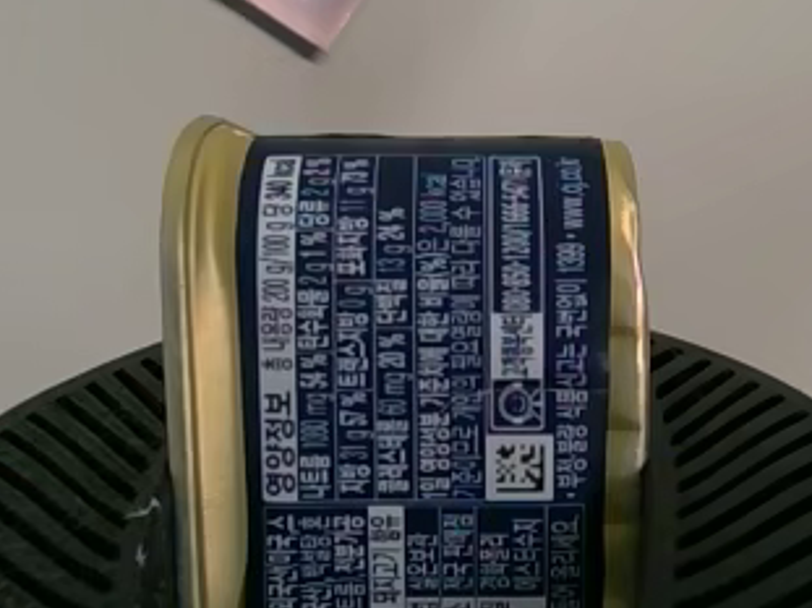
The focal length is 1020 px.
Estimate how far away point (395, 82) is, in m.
0.310
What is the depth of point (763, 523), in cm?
9.7
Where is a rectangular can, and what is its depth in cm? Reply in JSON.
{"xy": [406, 317], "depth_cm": 10.3}
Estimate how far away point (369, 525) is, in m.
0.104
